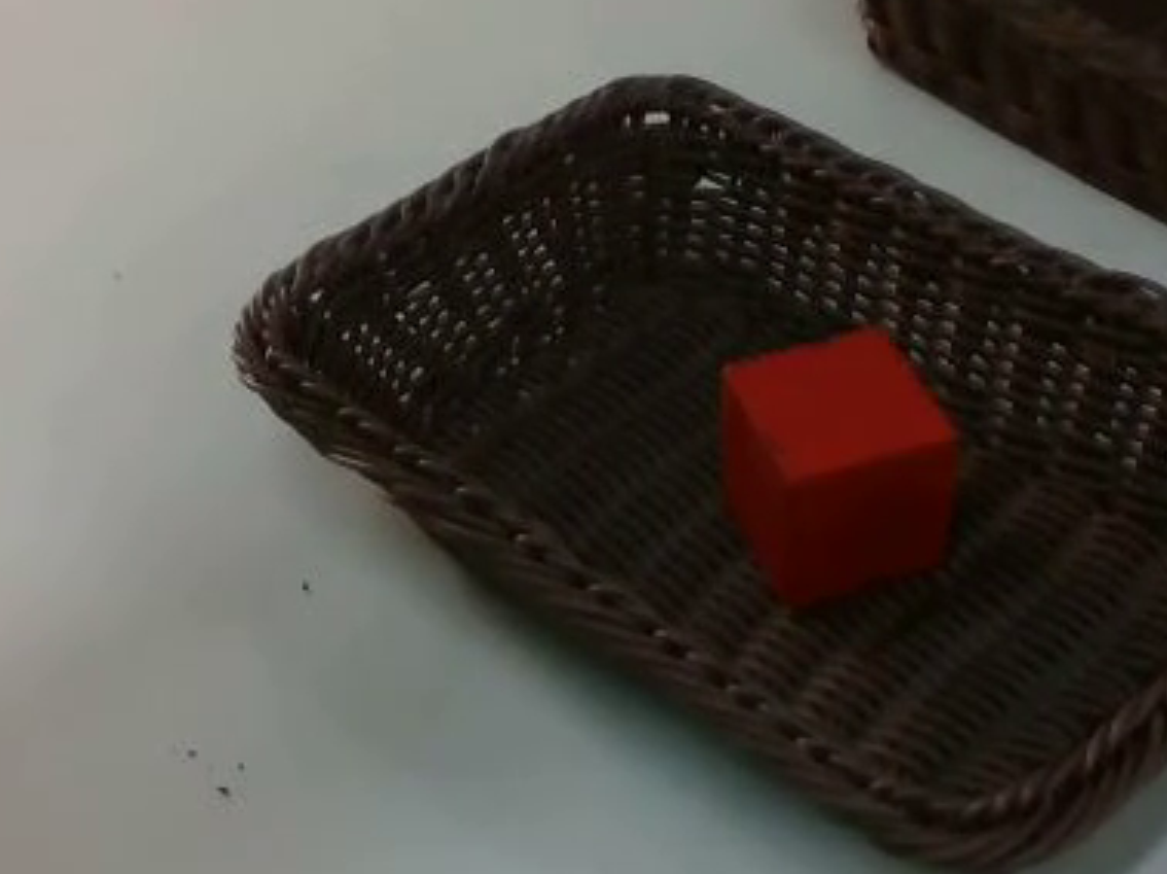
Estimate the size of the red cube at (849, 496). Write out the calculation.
Actual size ≈ 6.8 cm
Endpoints: (812, 344), (871, 584)
Size in the image = √((871 − 812)² + (584 − 344)²) = 247 px
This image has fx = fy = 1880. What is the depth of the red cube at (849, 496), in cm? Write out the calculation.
Depth = focal length × actual size ÷ size in the image = 1880 × 6.8 ÷ 247 = 51.8 cm
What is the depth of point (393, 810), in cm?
50.1
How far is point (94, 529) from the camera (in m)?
0.581
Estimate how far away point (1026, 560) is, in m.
0.531
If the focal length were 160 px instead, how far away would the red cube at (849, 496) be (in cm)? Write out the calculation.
Depth = focal length × actual size ÷ size in the image = 160 × 6.8 ÷ 247 = 4.4 cm
